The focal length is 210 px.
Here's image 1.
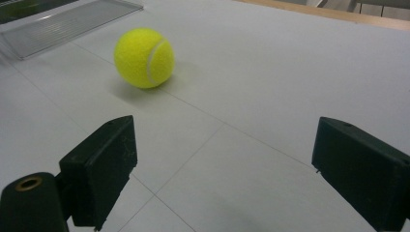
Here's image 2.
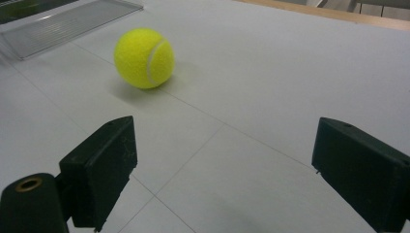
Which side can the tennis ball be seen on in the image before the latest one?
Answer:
Left
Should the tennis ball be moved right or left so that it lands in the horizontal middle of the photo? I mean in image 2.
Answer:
Right
